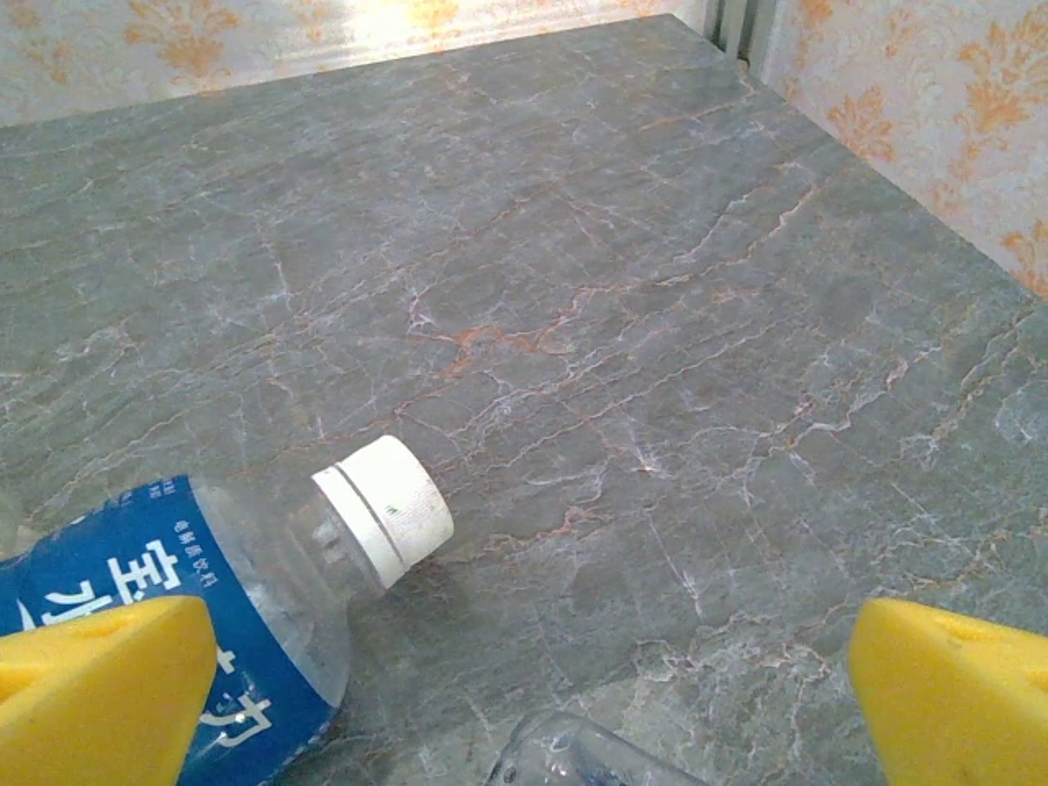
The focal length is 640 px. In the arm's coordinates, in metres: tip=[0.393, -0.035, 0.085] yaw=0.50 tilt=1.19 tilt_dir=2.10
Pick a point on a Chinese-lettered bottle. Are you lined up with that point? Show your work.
Chinese-lettered bottle: pixel (282, 552)
Going straight down, the gripper lands at: (553, 740)
Offset right in the image ≈ -0.050 m
Offset up in the image ≈ 0.024 m
Image right, in the arm's axes = (cos(yaw), sin(yaw)) = (cos(0.50), sin(0.50)) = (0.878, 0.479)
Image up, in the arm's axes = (-sin(yaw), cos(yaw)) = (-0.479, 0.878)
Move = offset right × image right + offset up × image up = -0.050 × (0.878, 0.479) + 0.024 × (-0.479, 0.878) = (-0.055, -0.003) m
Target = tip + move = (0.393, -0.035) + (-0.055, -0.003) = (0.338, -0.038) m
Distance to move = √((-0.055)² + (-0.003)²) = 0.055 m
Lined up (within 0.02 m)? 0.055 ≥ 0.02, so no
